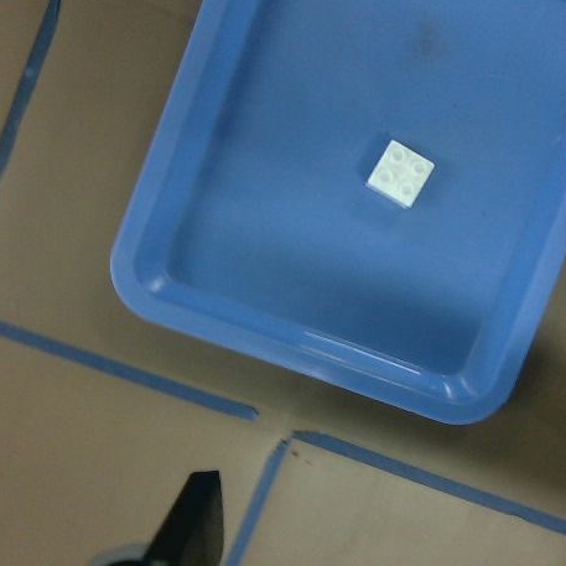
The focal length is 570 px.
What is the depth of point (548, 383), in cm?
42.3
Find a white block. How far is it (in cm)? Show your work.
Position in the image: (403, 170)
Edge pixels: (387, 196), (413, 151)
Size in the image = √((413 − 387)² + (196 − 151)²) = 52 px
True size ≈ 3.4 cm
Distance from the camera = focal length × true size / size in the image = 570 × 3.4 / 52 = 37.3 cm
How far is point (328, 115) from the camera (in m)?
0.392
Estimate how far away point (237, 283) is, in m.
0.390
